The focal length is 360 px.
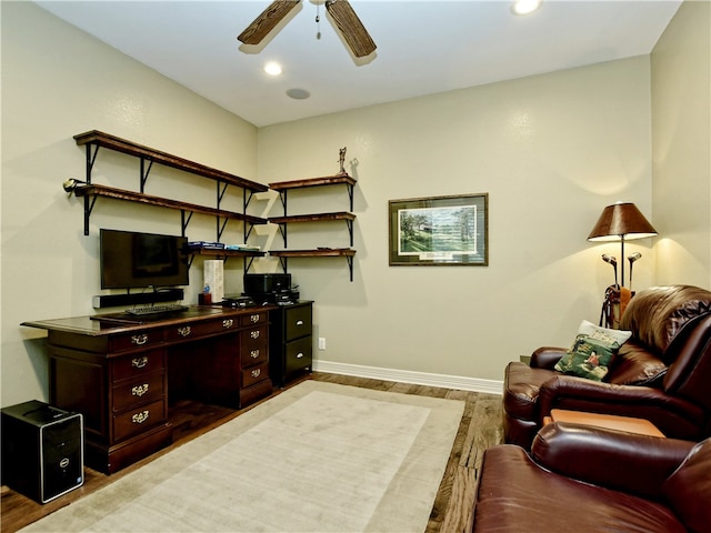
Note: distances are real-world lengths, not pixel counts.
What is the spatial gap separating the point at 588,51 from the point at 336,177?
236 centimetres

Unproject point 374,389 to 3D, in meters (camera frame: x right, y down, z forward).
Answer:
(0.19, 1.18, 3.44)

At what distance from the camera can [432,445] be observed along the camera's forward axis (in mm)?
2326

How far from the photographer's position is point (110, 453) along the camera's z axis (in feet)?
6.58

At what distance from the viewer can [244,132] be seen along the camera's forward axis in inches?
165

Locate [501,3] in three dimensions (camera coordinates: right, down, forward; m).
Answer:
(0.95, -1.71, 2.34)

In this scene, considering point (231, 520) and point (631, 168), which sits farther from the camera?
point (631, 168)

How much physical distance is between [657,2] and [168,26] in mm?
3309

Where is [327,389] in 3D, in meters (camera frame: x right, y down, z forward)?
(-0.27, 1.17, 3.41)

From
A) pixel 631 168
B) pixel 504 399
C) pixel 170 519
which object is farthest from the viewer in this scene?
pixel 631 168

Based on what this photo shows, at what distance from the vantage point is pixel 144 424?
2.21 metres

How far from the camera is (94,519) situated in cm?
164

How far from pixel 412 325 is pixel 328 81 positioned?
249 cm

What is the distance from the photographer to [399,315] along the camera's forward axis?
12.2 feet

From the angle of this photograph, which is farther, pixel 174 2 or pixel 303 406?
pixel 303 406

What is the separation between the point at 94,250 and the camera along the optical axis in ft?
8.59

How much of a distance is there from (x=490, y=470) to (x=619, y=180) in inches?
111

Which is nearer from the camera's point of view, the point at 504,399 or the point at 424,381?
the point at 504,399

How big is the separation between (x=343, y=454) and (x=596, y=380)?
60.6 inches

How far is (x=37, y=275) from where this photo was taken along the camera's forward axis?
90.0 inches

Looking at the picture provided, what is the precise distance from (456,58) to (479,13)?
0.54m

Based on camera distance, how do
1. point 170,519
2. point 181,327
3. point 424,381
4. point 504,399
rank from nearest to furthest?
1. point 170,519
2. point 504,399
3. point 181,327
4. point 424,381

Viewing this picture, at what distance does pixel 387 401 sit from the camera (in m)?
3.11
